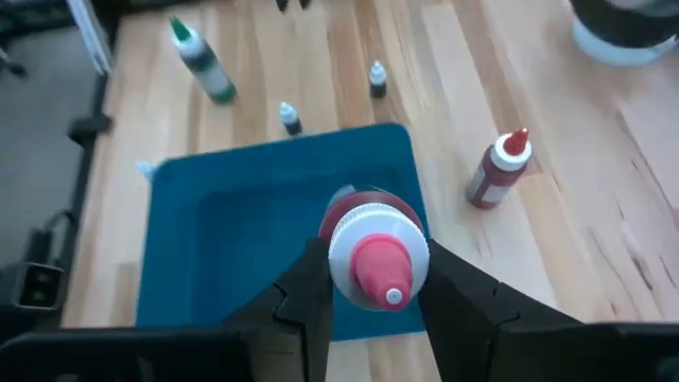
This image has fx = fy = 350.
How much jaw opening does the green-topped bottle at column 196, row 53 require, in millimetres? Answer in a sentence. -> The true width of the green-topped bottle at column 196, row 53 is 32 millimeters.
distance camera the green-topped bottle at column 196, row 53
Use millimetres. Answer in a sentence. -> The image puts the green-topped bottle at column 196, row 53 at a depth of 377 millimeters.
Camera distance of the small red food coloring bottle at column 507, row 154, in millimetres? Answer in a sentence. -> Relative to the camera, the small red food coloring bottle at column 507, row 154 sits at a depth of 268 millimeters.
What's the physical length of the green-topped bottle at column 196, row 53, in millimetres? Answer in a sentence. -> Along its longest axis, the green-topped bottle at column 196, row 53 measures 113 millimeters.
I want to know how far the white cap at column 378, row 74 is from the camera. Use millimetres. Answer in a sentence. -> The white cap at column 378, row 74 lies at roughly 392 millimeters from the camera.
